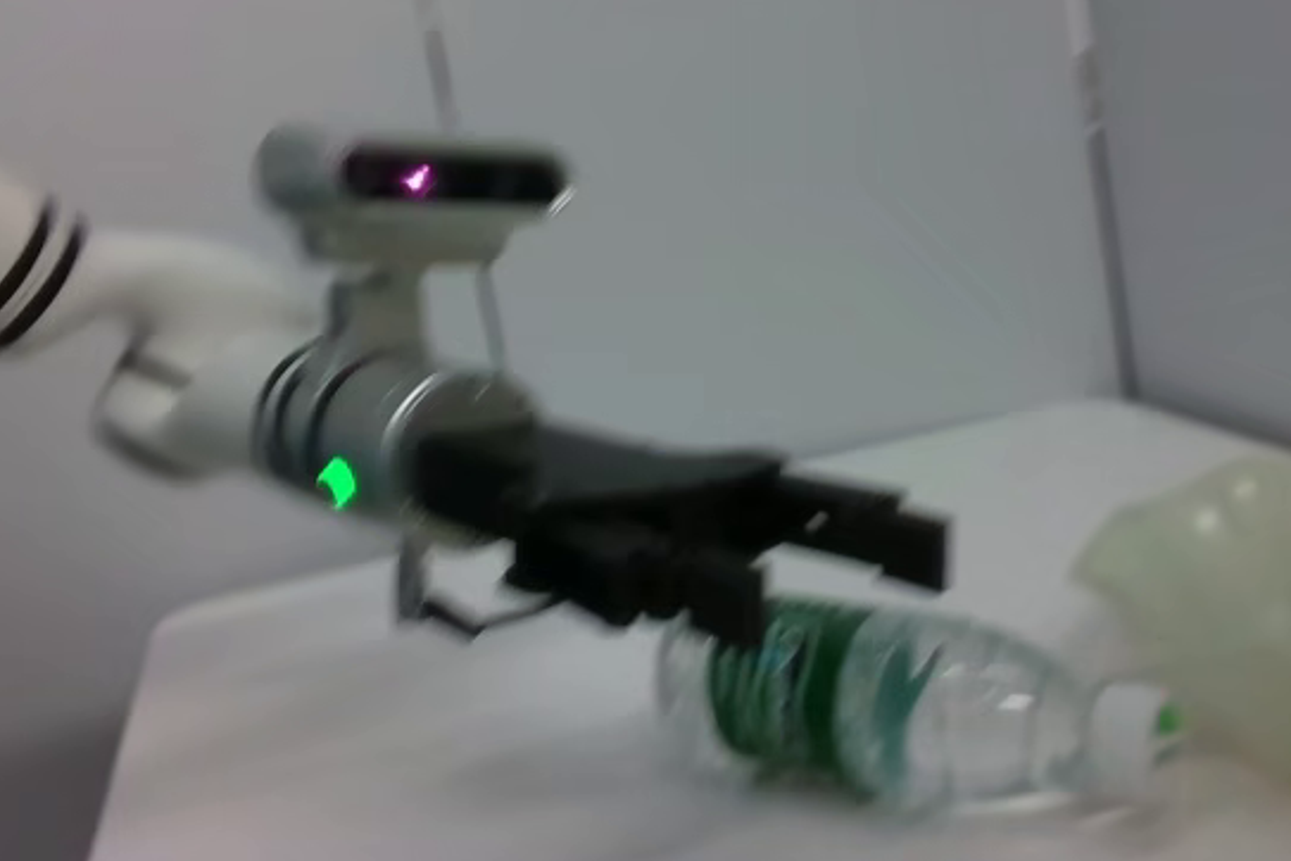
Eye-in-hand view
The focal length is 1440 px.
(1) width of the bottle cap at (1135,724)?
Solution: Around 0.024 m.
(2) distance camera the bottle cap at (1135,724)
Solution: Around 0.425 m.
